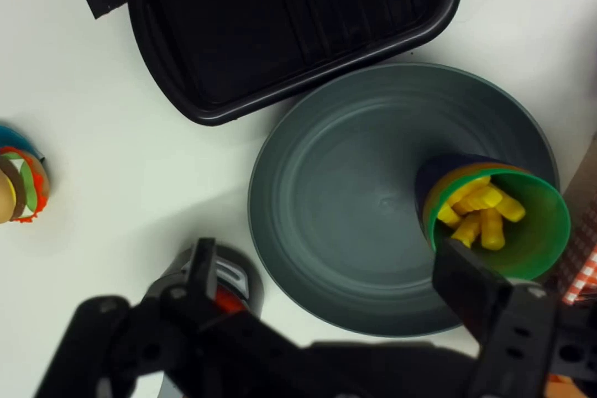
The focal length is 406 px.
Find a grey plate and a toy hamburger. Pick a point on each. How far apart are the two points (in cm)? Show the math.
Grey plate: at (348, 221), depth ≈ 39.0 cm
Toy hamburger: at (2, 188), depth ≈ 37.9 cm
Offset in the image plane ≈ 32.7 cm
Depth offset = 39.0 − 37.9 = 1.1 cm
Distance = √(offset in the image plane² + depth offset²) = √(32.7² + 1.1²) = 32.7 cm
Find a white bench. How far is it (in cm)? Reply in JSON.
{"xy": [99, 121], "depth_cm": 40.9}
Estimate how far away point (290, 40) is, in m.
0.346
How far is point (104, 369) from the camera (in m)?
0.088
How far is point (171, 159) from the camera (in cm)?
40.7
